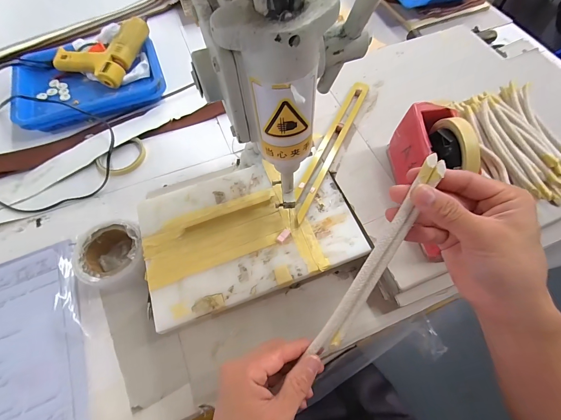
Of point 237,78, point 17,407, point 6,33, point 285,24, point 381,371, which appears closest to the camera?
point 285,24

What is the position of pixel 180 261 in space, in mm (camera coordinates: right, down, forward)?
(-136, 71, 394)

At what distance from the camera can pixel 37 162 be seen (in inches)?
21.74

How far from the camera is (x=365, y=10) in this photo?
9.23 inches

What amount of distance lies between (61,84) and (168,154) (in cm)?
29.7

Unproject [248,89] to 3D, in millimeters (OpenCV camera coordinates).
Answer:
(-25, -95, 229)

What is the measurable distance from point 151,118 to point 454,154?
54.0cm

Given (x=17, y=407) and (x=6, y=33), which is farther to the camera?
(x=6, y=33)

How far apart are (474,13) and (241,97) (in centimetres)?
83.0

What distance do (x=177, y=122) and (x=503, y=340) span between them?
607 mm

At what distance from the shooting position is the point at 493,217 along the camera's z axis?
0.21 m

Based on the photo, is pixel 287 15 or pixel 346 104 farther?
pixel 346 104

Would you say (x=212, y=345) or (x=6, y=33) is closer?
(x=212, y=345)

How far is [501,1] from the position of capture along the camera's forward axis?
4.904ft

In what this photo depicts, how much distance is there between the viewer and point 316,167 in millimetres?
454

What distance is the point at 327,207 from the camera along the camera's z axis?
1.392 feet

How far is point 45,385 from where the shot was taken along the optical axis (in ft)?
1.25

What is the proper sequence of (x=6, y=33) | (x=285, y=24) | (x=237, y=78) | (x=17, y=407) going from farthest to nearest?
(x=6, y=33), (x=17, y=407), (x=237, y=78), (x=285, y=24)

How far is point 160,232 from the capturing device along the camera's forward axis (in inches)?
16.41

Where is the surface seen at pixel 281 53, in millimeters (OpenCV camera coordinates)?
(1, -102, 190)

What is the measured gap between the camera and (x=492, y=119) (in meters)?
0.44

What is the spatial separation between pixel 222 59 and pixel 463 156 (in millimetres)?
281

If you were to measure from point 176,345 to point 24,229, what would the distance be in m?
0.33
